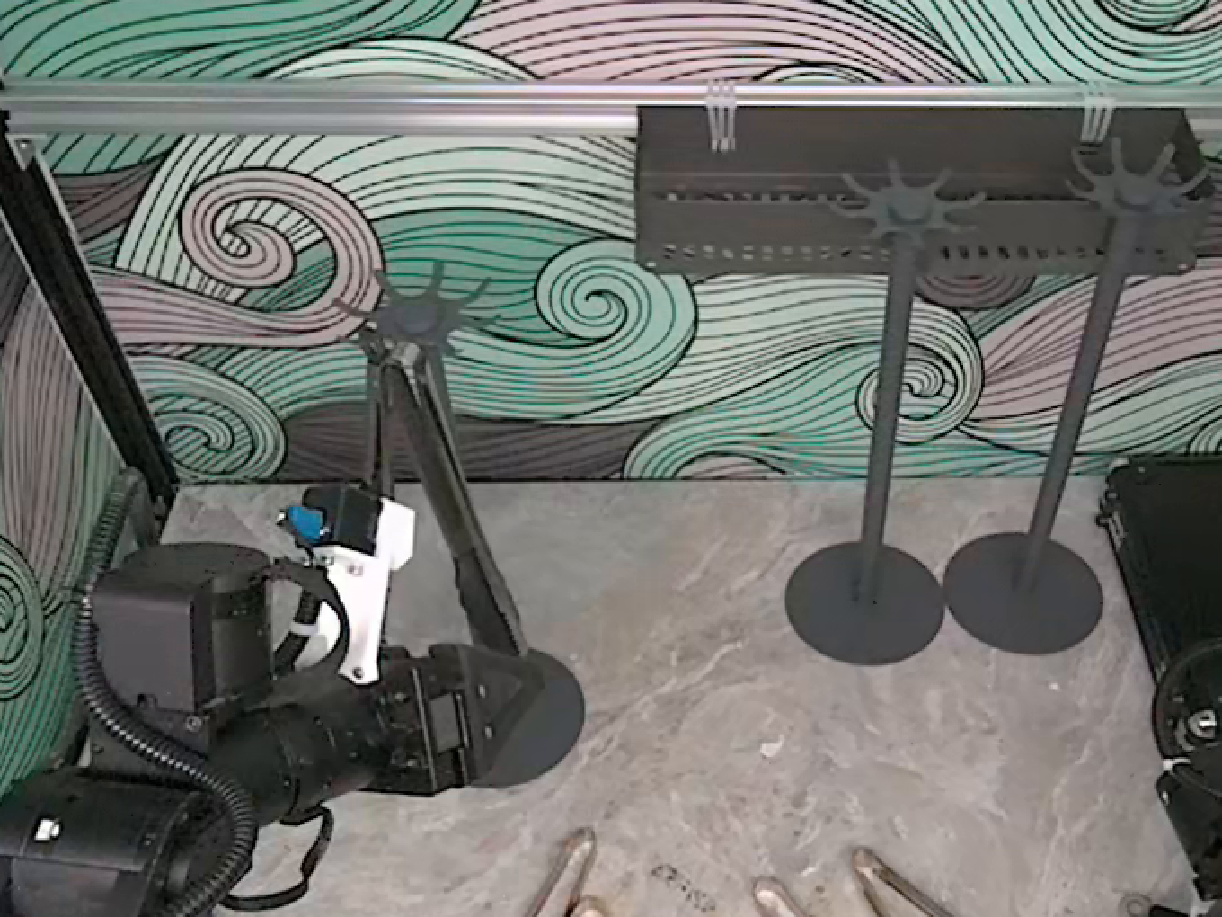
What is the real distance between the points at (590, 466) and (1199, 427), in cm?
58.1
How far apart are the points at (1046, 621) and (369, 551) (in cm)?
68.8
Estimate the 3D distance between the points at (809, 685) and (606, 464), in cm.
32.0
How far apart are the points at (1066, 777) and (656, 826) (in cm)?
32.6
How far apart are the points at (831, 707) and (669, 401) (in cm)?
33.0
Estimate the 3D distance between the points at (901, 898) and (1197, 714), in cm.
27.2
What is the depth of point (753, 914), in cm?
95.7
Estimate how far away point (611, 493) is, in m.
1.25
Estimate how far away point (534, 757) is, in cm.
104.7
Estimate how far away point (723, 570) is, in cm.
118.6
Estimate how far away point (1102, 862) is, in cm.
98.7
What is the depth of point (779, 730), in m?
1.06
